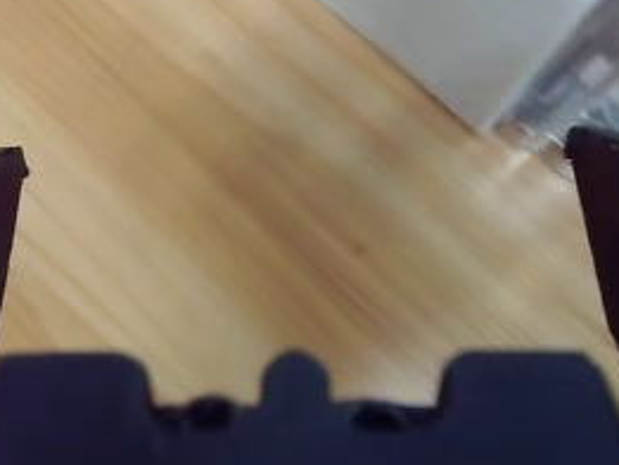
Question: From this vantage point, how far off is the surface at (551, 212)? (Unit: inches)
Answer: 12.2 inches

Question: Please report the distance between the lens and the surface at (96, 169). (Unit: inches)
Answer: 12.6 inches

Question: I want to know how far the surface at (530, 281) is from the camera. (Unit: inches)
Answer: 12.1 inches

